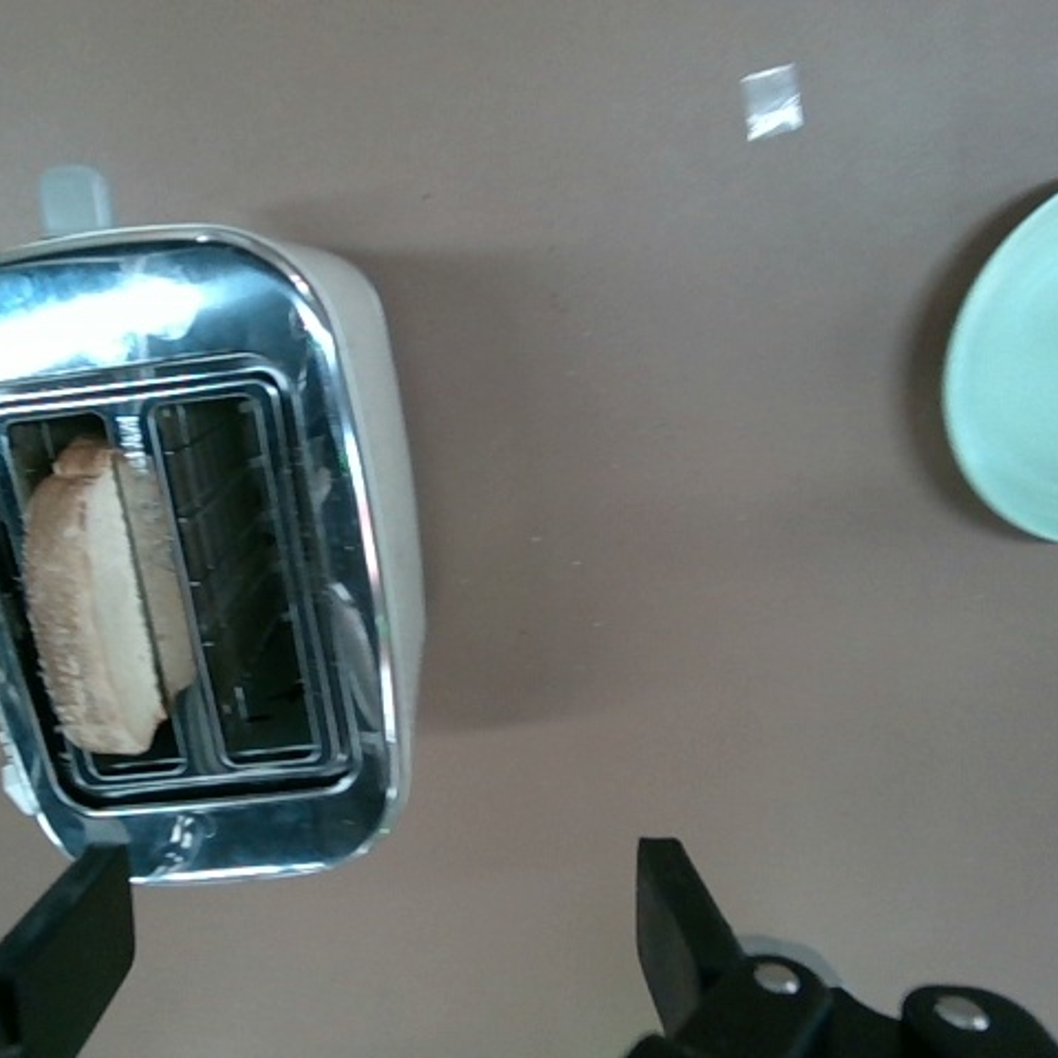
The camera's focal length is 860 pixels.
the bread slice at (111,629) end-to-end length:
11 centimetres.
